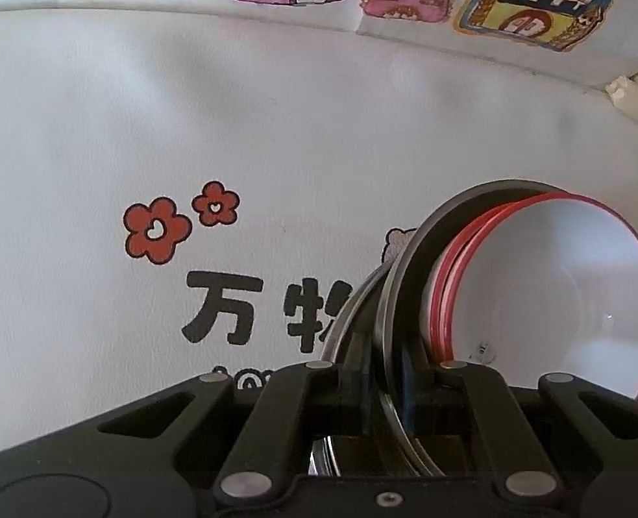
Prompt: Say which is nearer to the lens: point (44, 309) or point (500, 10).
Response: Point (44, 309).

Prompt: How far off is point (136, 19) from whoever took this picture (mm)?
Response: 236 millimetres.

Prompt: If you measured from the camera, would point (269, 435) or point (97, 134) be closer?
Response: Point (269, 435).

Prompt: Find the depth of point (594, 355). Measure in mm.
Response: 154 millimetres.

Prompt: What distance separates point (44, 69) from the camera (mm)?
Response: 221 millimetres.

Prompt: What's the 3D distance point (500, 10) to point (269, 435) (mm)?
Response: 251 millimetres.

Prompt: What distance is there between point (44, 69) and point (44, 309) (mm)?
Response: 129 millimetres.

